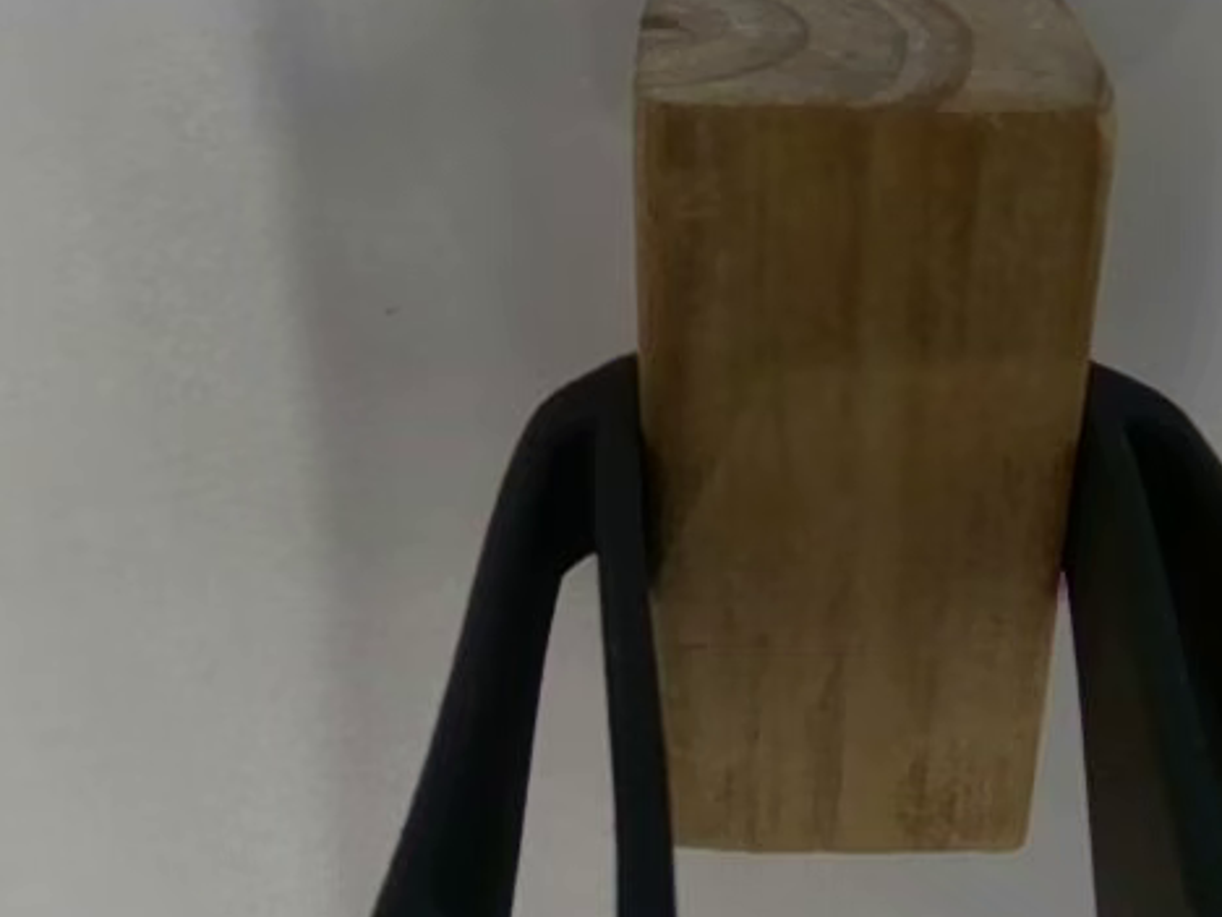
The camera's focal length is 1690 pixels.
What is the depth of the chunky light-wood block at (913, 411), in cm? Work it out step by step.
Real span ≈ 2.8 cm
Endpoints: (643, 411), (1077, 411)
Span in the image = 1077 - 643 = 434 px
Depth = focal length × real span / span in the image = 1690 × 2.8 / 434 = 10.9 cm
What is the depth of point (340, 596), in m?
0.153
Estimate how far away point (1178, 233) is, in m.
0.145
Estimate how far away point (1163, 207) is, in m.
0.144
